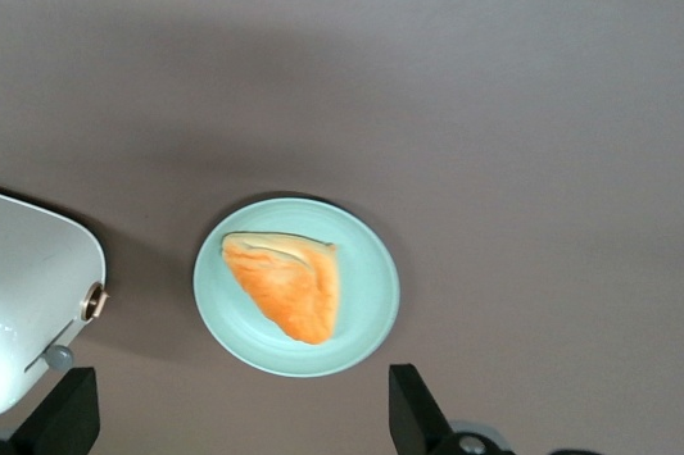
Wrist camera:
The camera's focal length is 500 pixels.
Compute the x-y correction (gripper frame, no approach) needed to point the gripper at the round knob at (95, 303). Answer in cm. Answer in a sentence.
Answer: In the gripper frame, pointing the fingers straight at the round knob at (95, 303) calls for a shift of 17.5 cm to the left and 9.9 cm down.
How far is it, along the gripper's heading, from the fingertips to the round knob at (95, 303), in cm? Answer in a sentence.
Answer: The gripper's remaining advance to be level with the round knob at (95, 303) is 32.6 cm.
